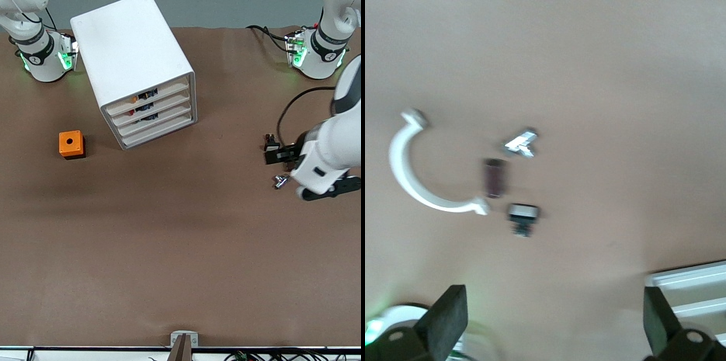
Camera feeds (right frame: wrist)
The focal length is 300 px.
Distance from the claw tips to the white C-shaped clamp at [401, 165] is estimated at forty-four centimetres.
